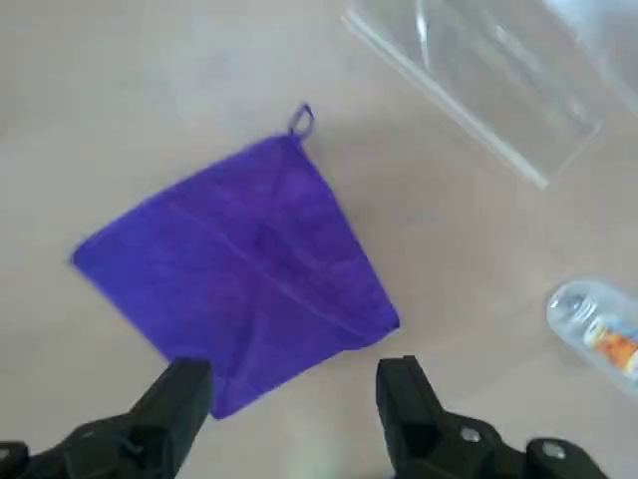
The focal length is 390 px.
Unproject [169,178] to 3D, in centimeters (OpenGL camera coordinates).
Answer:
(-15.7, 6.8, -39.8)

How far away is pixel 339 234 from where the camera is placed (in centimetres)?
44.1

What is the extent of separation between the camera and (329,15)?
14.31 inches

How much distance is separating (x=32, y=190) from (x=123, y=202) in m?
0.09

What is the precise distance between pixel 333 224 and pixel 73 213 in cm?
27.5

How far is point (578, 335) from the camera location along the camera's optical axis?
45.7 cm

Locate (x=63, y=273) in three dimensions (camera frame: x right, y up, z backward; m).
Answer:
(-0.284, -0.033, -0.419)

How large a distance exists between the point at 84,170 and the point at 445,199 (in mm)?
386

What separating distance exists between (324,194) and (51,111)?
0.907 ft

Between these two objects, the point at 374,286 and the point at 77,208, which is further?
the point at 374,286

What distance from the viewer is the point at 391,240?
1.483ft

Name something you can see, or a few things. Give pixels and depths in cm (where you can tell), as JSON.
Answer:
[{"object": "towel", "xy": [240, 269], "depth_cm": 44.1}, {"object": "blue-capped bottle", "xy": [592, 335], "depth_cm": 43.8}, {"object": "see-through storage rack", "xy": [489, 71]}]

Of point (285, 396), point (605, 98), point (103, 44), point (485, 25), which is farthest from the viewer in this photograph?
point (285, 396)

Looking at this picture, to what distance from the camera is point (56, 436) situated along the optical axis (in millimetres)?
491

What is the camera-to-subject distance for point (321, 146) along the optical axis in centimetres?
40.5

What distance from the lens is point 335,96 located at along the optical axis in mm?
390

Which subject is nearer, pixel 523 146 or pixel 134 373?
pixel 523 146

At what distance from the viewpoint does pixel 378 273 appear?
1.527 feet
